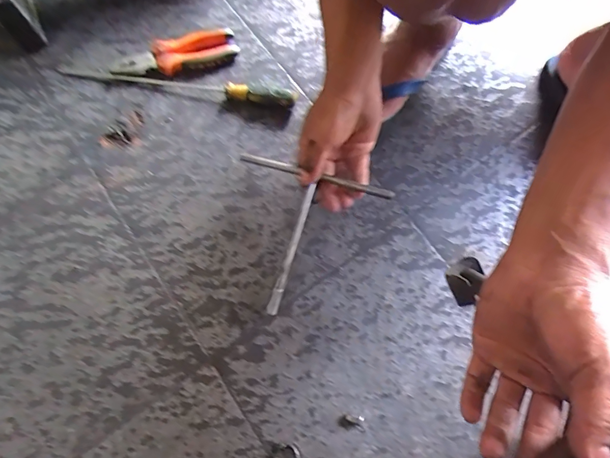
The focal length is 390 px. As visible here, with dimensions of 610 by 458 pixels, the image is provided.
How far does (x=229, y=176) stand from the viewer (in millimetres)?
513

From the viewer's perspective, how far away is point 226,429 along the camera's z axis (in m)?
0.43

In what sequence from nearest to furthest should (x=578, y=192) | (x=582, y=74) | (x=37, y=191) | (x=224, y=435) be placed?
(x=578, y=192) → (x=582, y=74) → (x=224, y=435) → (x=37, y=191)

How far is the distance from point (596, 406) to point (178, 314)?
39.6 cm

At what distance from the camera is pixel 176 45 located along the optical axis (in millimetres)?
550

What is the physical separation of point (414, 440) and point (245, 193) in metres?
0.35

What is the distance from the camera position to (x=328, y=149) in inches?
17.03

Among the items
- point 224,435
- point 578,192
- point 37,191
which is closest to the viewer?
point 578,192

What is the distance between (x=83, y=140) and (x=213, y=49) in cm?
21.7

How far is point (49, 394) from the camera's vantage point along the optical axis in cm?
43.4

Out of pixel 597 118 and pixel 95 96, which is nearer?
pixel 597 118

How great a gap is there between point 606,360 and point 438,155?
35.6 cm

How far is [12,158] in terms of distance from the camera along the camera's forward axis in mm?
514

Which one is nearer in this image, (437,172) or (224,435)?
(224,435)

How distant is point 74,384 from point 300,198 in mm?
334

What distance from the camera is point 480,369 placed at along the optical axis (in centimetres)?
29.7

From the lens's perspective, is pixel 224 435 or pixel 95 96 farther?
pixel 95 96

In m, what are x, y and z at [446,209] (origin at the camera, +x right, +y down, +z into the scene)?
(0.185, -0.026, 0.512)

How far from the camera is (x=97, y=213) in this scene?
1.621 feet

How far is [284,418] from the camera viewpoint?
0.43 metres

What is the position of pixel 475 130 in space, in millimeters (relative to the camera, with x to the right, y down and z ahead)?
(239, -137, 548)

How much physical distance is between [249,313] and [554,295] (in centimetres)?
31.8

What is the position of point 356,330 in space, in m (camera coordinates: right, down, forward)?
(0.061, 0.120, 0.463)
